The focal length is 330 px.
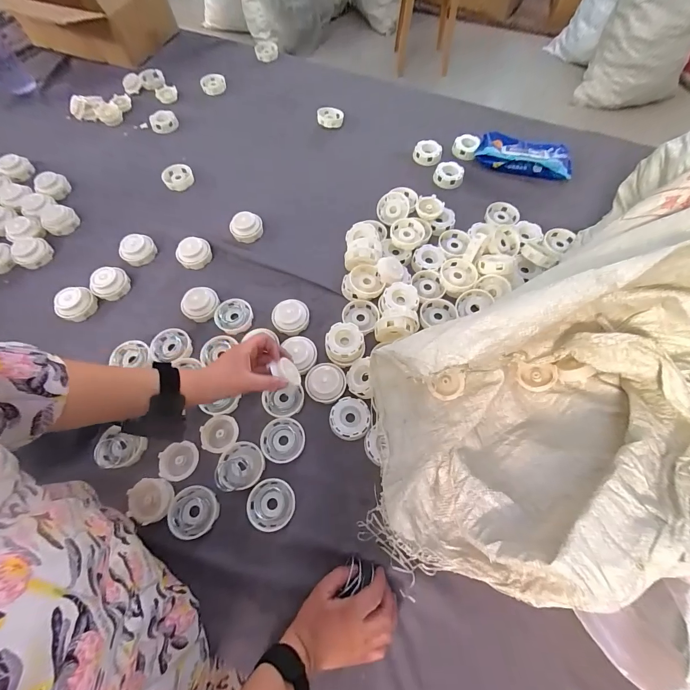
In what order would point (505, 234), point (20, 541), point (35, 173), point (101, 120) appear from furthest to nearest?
point (101, 120) > point (35, 173) > point (505, 234) > point (20, 541)

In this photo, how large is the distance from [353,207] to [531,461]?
2.417 ft

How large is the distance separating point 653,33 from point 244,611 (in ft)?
8.704

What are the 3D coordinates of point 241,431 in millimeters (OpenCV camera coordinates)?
(-148, 124, 468)

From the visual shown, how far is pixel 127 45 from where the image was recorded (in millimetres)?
934

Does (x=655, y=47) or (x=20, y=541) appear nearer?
(x=20, y=541)

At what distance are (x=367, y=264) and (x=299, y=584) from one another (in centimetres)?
47.0

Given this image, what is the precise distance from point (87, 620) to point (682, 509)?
465 millimetres

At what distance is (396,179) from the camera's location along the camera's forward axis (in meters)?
0.797

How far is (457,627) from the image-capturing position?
0.381 meters

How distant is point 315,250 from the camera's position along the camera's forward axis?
39.07 inches

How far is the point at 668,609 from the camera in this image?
1.256ft

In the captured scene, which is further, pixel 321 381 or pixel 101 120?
pixel 101 120

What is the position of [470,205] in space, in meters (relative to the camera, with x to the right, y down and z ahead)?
(0.273, -0.304, 0.712)

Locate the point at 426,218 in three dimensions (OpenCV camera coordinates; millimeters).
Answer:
(157, -243, 626)

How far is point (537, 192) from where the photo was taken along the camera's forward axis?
69.7 cm

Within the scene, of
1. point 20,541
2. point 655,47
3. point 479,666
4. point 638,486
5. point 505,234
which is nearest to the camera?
point 20,541

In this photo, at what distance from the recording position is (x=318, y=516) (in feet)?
1.432

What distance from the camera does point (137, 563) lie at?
33.6 centimetres

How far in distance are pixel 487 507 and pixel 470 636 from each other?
0.512 feet

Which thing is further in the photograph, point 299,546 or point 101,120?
point 101,120

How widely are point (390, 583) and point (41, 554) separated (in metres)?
0.350

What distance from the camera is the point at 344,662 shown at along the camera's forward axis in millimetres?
352
